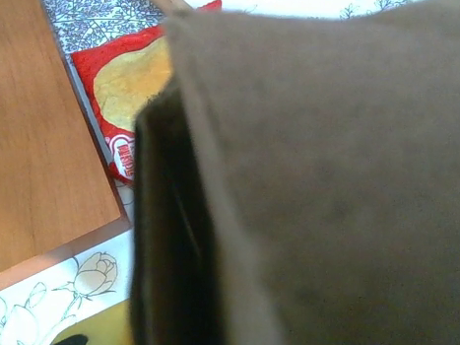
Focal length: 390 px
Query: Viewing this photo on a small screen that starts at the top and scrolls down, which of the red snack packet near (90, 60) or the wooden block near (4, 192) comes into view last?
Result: the wooden block
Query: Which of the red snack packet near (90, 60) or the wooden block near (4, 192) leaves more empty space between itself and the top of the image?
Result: the wooden block
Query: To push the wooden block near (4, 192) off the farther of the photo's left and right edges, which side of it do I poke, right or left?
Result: left
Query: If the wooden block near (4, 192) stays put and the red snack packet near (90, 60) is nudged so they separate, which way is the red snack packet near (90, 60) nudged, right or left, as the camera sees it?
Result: right
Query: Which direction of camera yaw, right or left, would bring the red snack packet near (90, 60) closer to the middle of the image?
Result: left
